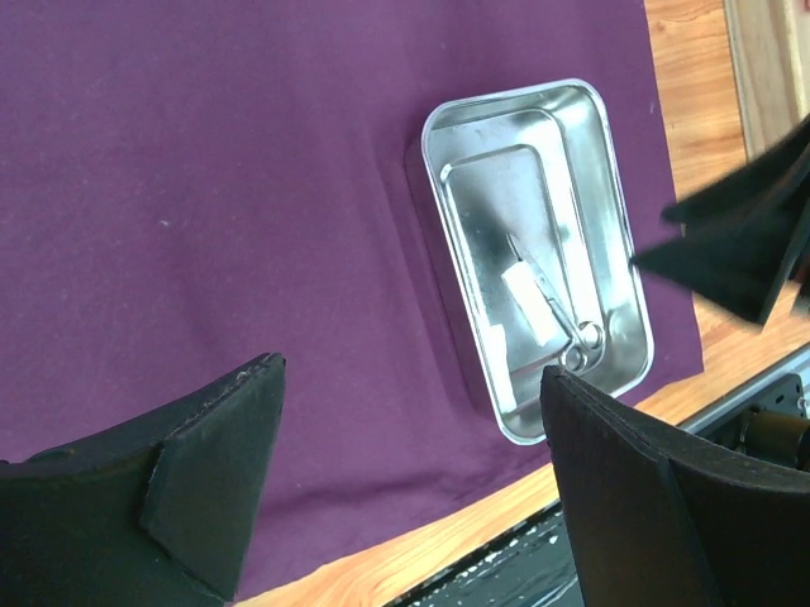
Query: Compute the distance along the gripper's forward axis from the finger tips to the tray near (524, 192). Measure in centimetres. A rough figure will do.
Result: 24 centimetres.
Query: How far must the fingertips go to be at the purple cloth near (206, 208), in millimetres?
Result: 205 millimetres.
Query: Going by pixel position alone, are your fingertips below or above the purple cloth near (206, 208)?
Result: Below.
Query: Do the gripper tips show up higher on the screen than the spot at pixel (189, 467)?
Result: Yes.
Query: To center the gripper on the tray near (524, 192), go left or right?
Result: Right.
